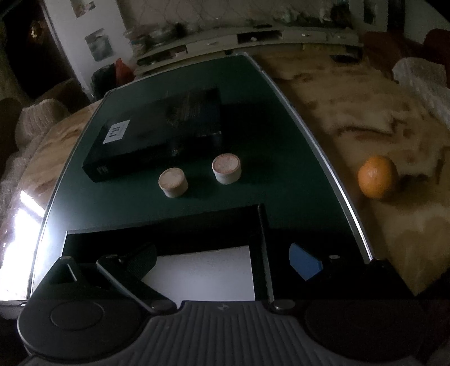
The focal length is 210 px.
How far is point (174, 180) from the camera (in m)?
0.297
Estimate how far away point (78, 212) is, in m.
0.317
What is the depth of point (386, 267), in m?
0.068
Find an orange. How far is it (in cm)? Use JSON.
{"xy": [378, 176], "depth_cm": 24.3}
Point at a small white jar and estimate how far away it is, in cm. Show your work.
Location: (227, 169)
Endpoints: (214, 173), (240, 164)
Size in pixels = sqrt((240 - 214)^2 + (173 - 164)^2) = 28 px
Real size ≈ 4.0 cm
Depth = focal length * real size / size in pixels = 210 * 4.0 / 28 = 30.0 cm
